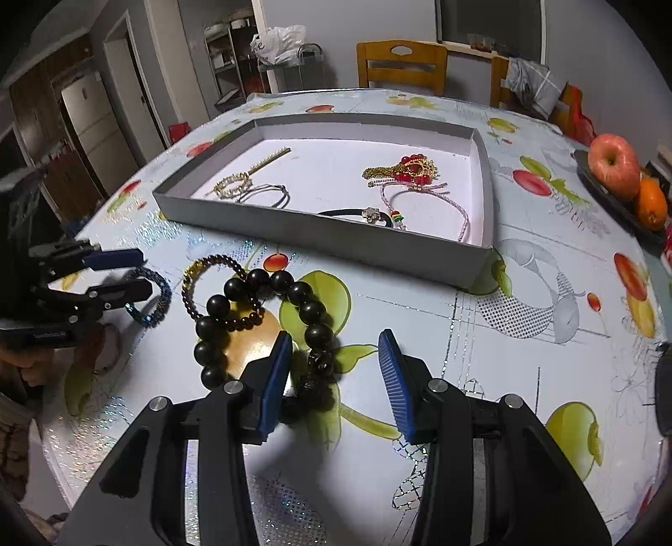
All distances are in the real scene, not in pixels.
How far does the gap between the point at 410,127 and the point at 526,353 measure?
0.817 feet

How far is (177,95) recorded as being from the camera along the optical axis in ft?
5.140

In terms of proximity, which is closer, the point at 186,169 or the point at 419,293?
the point at 419,293

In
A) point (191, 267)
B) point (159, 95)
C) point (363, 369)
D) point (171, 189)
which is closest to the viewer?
point (363, 369)

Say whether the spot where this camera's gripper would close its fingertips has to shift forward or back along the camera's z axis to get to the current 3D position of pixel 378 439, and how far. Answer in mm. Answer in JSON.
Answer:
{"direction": "back", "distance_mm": 31}

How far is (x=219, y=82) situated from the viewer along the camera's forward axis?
1.866 metres

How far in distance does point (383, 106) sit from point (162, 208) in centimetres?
40.1

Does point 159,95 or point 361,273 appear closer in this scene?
point 361,273

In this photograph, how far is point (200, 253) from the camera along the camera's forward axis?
192mm

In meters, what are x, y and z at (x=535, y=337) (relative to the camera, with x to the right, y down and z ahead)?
(0.119, 0.036, 0.115)

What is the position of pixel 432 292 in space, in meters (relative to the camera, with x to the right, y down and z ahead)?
(0.059, 0.010, 0.145)

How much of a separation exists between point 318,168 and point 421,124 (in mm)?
126

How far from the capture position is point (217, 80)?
1.842 m

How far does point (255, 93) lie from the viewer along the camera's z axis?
0.554 m

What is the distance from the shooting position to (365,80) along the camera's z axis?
3.106ft

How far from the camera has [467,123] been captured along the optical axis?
0.326m

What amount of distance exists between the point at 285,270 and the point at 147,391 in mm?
125

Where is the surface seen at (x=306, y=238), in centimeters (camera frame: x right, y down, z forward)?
(-1.7, -2.3, 16.3)

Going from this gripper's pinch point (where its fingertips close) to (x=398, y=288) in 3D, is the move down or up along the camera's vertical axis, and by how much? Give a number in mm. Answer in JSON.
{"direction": "up", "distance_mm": 29}

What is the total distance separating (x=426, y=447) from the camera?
0.302 feet

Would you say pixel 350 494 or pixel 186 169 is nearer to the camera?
pixel 350 494

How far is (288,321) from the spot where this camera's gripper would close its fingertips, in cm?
3.2

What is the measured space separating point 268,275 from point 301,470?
11.3 cm

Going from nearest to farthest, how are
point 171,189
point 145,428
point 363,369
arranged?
1. point 145,428
2. point 363,369
3. point 171,189

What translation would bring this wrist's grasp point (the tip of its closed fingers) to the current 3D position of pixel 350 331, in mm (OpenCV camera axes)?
(8, -7, 7)

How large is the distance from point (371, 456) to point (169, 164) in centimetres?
49.1

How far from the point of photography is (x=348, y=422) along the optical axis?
0.106 metres
